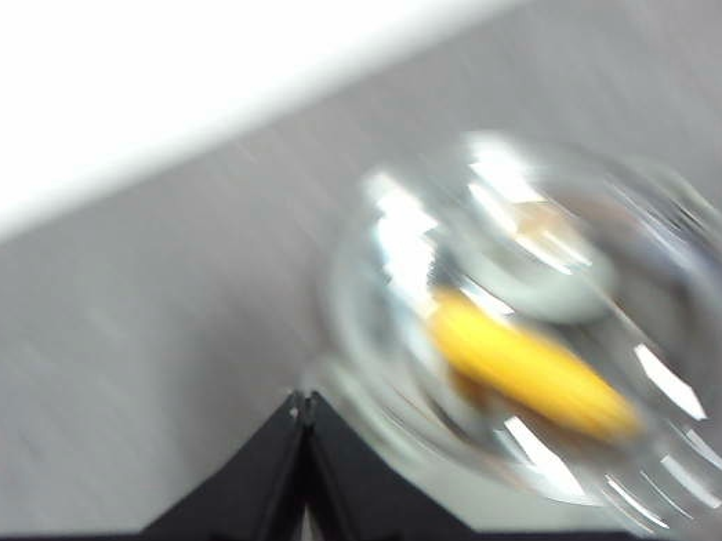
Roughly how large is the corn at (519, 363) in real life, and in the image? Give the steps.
Actual span: about 15.5 cm
Edges: (429, 317), (637, 425)
Span in the image = sqrt((637 - 429)^2 + (425 - 317)^2) = 234 px
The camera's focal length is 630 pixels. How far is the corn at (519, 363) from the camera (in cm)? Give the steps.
Depth = focal length * actual span / span in the image = 630 * 15.5 / 234 = 41.7 cm
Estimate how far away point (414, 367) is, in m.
0.44
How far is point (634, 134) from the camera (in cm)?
63.1
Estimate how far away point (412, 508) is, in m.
0.08
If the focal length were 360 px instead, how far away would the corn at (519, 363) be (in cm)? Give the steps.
Depth = focal length * actual span / span in the image = 360 * 15.5 / 234 = 23.8 cm
